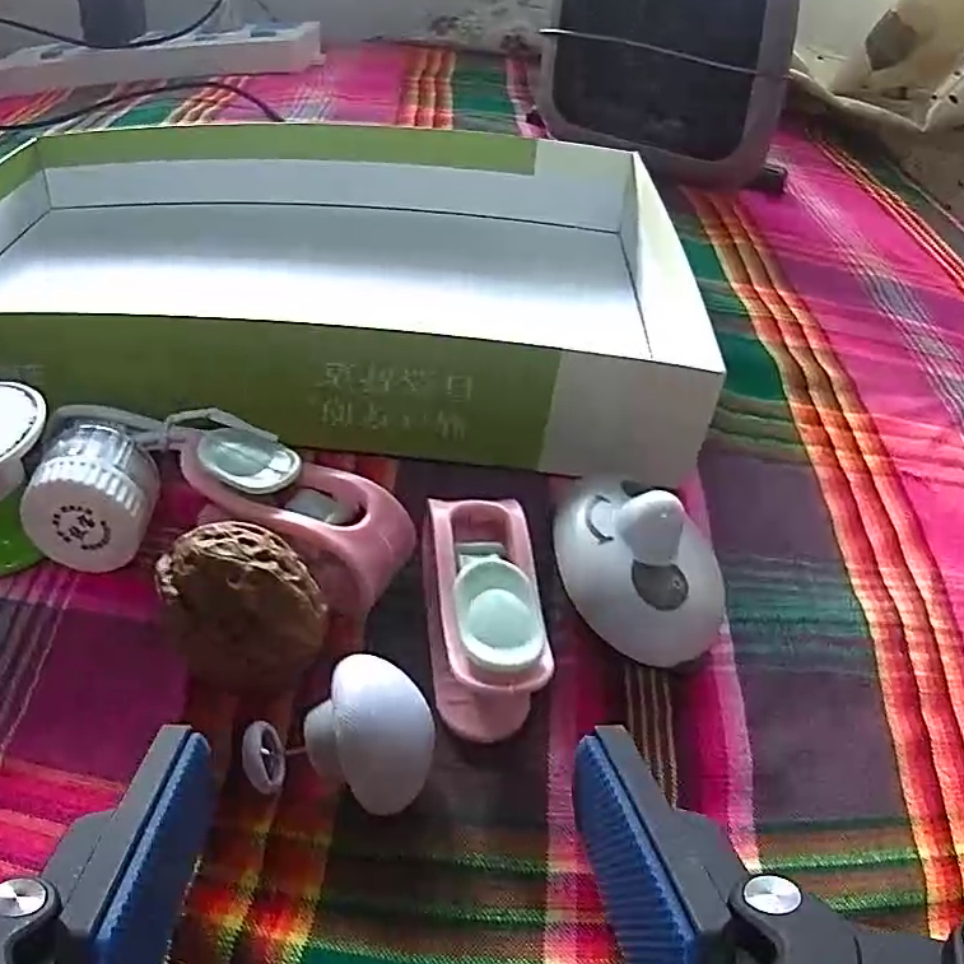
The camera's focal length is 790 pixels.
Q: For the white power strip and the white round gadget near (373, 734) to be equally far from the camera by moving only the white round gadget, should the white round gadget go away from the camera or toward the camera?
A: away from the camera
Q: Which of the white power strip or the white round gadget has the larger y coordinate if y increases upward in the image?
A: the white power strip
Q: Which way should the white power strip be pushed to move it toward the middle of the photo, left or right?
A: right
Q: If an object at the centre and the white power strip were listed from left to right, would the white power strip be listed after or before the centre object?
A: before
Q: Which of the white power strip or the white round gadget would a wiper moving downward from the image's top border reach sooner?
A: the white power strip
